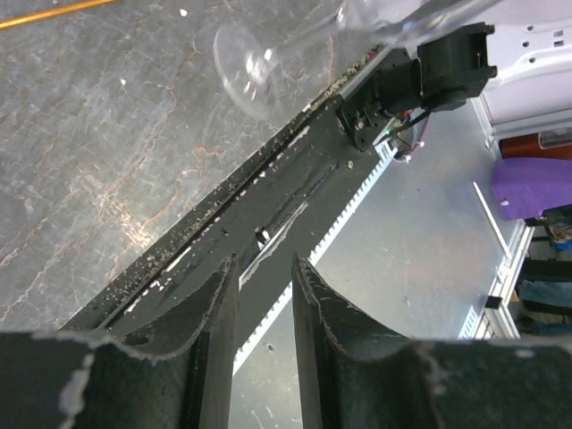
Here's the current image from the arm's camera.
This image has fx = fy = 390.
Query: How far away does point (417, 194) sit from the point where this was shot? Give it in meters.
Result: That's 0.613 meters.
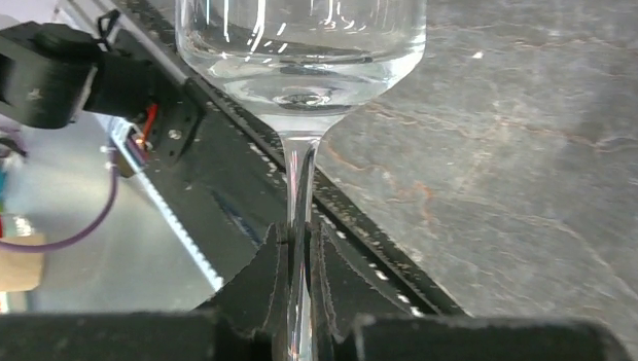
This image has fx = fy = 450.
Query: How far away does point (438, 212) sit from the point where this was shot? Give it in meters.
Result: That's 0.278 meters.
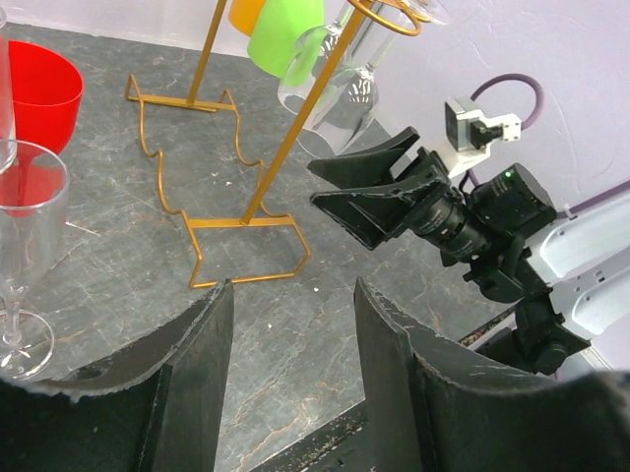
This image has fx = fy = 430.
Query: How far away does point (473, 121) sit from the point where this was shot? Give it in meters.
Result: That's 0.396 meters.
